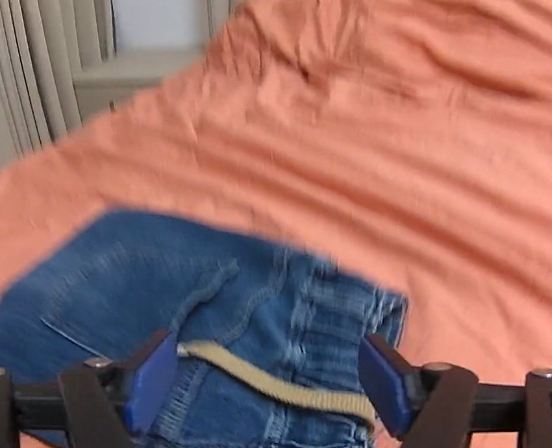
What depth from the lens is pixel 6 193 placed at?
1.898ft

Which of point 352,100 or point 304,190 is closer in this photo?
point 304,190

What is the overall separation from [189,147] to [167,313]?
0.314 meters

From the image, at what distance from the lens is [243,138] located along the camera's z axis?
64.2cm

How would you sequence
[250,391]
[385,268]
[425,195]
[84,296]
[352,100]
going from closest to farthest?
[250,391], [84,296], [385,268], [425,195], [352,100]

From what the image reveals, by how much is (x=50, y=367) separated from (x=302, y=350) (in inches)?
6.85

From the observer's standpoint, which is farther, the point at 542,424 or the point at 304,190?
the point at 304,190

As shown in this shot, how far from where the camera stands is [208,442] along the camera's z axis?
255 mm

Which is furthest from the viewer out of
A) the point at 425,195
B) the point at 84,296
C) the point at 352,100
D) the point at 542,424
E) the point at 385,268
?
the point at 352,100

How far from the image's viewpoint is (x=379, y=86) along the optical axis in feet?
2.603

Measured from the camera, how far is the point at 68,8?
1402 mm

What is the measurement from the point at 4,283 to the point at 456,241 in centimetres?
43.5

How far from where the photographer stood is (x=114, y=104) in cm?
140.2

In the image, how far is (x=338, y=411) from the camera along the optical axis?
0.269m

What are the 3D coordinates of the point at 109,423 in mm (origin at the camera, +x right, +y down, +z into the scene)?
(-26, 32, 70)

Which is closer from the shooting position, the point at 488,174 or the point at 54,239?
the point at 54,239

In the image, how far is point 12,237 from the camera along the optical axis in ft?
1.603

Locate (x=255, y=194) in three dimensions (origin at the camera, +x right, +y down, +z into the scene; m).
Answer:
(-0.022, -0.032, 0.531)

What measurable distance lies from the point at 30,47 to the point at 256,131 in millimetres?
990

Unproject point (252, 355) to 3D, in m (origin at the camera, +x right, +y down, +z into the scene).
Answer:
(-0.014, 0.083, 0.302)

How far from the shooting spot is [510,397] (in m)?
0.084

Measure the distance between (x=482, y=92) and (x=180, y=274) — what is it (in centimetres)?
63.3

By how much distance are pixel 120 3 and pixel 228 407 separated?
1.734 meters
